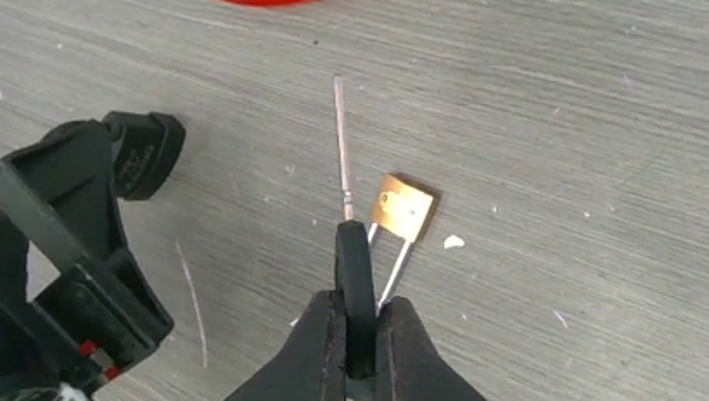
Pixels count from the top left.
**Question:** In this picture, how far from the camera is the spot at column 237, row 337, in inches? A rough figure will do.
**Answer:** About 17 inches

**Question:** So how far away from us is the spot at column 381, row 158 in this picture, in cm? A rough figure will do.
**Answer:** About 40 centimetres

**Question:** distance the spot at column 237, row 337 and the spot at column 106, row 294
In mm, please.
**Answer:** About 146 millimetres

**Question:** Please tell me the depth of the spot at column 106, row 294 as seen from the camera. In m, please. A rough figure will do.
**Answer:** About 0.31 metres

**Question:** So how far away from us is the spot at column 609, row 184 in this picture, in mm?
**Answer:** About 340 millimetres

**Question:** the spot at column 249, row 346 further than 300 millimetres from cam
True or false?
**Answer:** True

